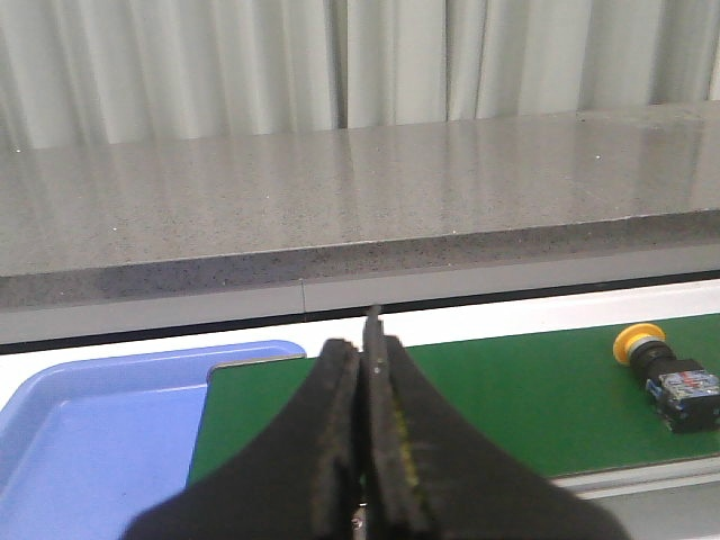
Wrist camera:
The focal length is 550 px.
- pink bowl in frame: no
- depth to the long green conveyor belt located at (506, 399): 388 mm
